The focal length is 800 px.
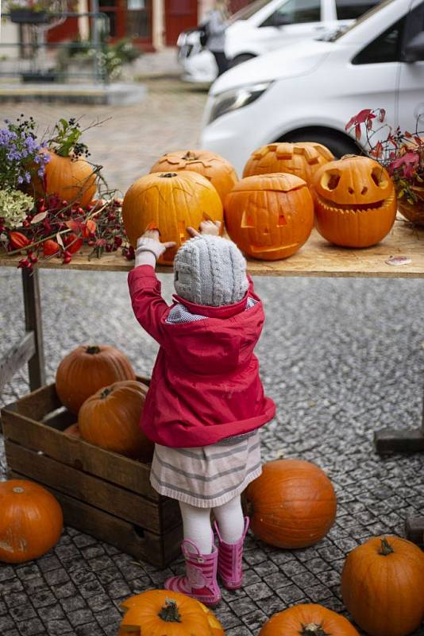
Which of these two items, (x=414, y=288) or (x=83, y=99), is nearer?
(x=414, y=288)

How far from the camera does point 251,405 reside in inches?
105

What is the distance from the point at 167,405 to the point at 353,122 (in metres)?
1.27

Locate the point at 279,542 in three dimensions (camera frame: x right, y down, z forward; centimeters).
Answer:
(26, 85, 302)

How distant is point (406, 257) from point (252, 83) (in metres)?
3.58

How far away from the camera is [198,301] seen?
8.17 ft

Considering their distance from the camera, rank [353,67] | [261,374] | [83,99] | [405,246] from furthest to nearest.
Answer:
1. [83,99]
2. [353,67]
3. [261,374]
4. [405,246]

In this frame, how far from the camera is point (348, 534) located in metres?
3.16

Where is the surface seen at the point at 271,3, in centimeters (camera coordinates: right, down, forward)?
(93, -486, 1241)

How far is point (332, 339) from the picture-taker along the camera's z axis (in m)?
5.20

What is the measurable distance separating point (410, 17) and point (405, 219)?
286 cm

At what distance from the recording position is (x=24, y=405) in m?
3.41

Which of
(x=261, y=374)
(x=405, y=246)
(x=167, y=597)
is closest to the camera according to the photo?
(x=167, y=597)

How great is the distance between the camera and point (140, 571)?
2.95 m

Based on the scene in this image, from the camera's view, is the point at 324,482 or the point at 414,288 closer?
the point at 324,482

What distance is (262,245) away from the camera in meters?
2.84

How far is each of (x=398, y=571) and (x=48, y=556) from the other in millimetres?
1309

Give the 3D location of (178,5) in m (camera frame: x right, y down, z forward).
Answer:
(-1.04, -9.62, 24.67)

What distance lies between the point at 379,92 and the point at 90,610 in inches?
163

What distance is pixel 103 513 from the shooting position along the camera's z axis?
3.06 m

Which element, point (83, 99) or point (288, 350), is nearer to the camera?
point (288, 350)

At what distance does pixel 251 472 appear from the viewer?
2795 mm

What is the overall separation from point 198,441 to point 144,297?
0.49 metres
